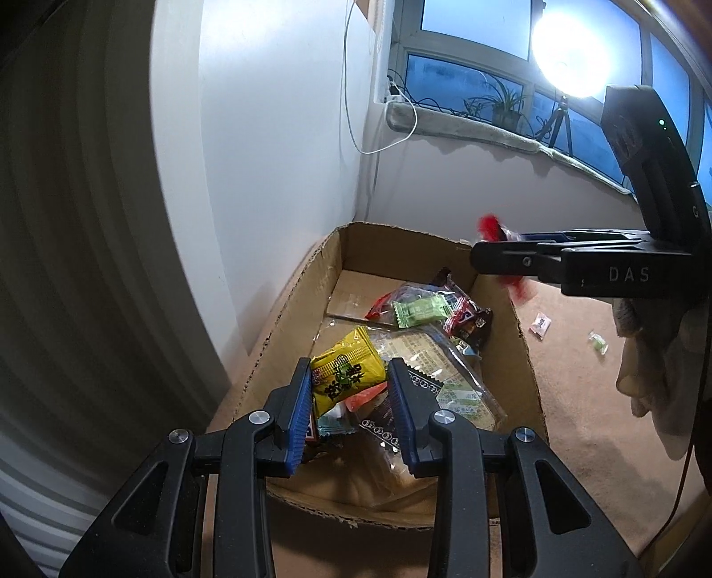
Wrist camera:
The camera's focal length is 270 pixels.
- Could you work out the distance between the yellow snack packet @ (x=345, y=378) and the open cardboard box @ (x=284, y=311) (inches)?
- About 3.3 inches
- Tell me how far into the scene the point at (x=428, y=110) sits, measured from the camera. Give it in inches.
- About 21.8 inches
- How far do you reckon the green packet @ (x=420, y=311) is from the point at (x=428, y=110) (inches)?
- About 23.8 inches
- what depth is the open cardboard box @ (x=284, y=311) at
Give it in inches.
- About 7.0 inches
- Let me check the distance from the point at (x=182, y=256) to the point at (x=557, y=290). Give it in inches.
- About 18.1 inches
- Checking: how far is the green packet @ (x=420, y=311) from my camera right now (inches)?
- About 8.5 inches
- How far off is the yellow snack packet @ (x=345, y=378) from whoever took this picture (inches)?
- About 4.3 inches
